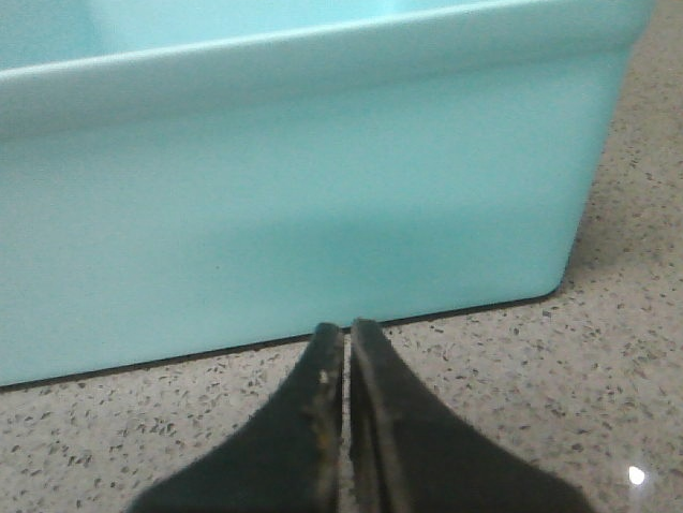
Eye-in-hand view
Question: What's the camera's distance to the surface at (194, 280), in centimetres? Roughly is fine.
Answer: approx. 16 centimetres

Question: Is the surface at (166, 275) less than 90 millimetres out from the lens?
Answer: no

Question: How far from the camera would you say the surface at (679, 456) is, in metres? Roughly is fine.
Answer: approx. 0.14 metres

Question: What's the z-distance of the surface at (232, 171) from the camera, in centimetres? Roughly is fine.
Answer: approx. 13 centimetres

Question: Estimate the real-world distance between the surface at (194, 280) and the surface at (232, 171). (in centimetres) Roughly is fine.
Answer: approx. 4 centimetres

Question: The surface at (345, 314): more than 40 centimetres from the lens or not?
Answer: no

